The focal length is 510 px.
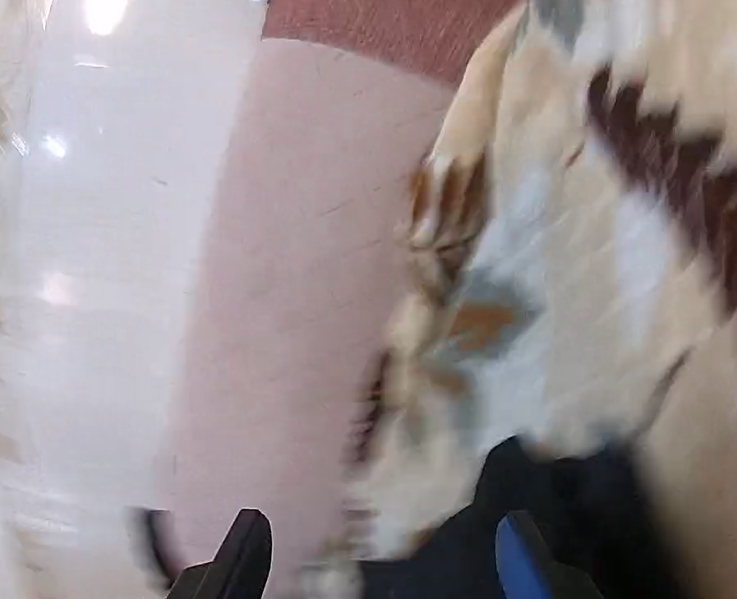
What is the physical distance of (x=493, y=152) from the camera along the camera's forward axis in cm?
24.8

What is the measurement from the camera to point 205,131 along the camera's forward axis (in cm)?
52.4

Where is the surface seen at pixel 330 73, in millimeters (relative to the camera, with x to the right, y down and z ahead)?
(-25, -155, 318)

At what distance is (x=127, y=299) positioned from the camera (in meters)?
0.598

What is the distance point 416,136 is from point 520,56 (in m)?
0.092

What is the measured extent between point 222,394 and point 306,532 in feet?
0.507

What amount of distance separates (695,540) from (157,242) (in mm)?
595

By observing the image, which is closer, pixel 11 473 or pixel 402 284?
pixel 402 284

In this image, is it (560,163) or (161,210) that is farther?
(161,210)

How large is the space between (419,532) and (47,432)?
66.8cm

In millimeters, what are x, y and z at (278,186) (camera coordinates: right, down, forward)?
(-64, -82, 350)

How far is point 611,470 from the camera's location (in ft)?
0.500

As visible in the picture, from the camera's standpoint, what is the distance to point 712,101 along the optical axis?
0.127 m

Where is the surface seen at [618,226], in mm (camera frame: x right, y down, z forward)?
(98, -32, 182)

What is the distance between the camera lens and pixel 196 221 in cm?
56.6

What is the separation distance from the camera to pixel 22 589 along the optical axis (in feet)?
2.761

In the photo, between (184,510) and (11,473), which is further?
(11,473)

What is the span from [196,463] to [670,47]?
0.487 m

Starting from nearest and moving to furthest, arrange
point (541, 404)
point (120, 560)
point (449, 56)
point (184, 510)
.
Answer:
point (541, 404) → point (449, 56) → point (184, 510) → point (120, 560)

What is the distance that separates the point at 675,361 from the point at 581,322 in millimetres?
55

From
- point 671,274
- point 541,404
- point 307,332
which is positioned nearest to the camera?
point 671,274

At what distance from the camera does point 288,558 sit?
0.455m

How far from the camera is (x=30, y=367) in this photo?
2.032 feet
